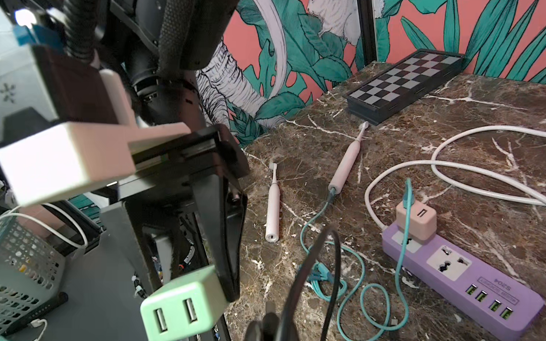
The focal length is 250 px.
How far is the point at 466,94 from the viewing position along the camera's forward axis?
0.550 metres

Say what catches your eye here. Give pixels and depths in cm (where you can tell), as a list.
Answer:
- teal cable [316,272]
- pink toothbrush [346,163]: 49.8 cm
- white electric toothbrush [272,209]: 47.9 cm

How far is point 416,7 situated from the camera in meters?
0.669

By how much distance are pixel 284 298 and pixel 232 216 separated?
9.22 inches

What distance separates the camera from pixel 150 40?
0.559 feet

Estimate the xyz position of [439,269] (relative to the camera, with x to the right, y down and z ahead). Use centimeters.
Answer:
(19.9, 11.1, 29.0)

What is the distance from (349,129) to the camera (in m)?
0.612

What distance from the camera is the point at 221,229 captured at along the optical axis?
0.487ft

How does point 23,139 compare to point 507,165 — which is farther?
point 507,165

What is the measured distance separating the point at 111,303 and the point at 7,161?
53.2 cm

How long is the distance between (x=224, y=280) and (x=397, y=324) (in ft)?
0.833

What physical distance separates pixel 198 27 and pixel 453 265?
1.135 feet

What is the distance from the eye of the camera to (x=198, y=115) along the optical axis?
20.3cm

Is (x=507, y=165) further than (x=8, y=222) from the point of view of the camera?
No

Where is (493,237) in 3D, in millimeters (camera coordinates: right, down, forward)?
(289, 83, 323)

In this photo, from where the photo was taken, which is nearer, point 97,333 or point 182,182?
point 182,182

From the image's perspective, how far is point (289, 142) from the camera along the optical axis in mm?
671

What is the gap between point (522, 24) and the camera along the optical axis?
1.672 feet
